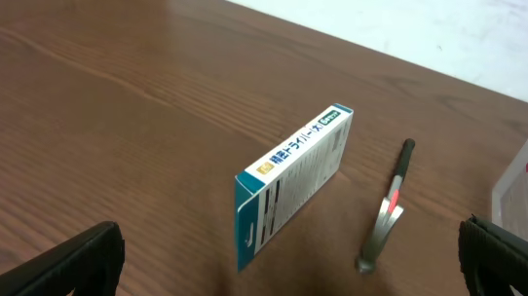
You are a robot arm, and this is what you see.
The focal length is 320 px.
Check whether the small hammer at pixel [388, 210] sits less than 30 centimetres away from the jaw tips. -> yes
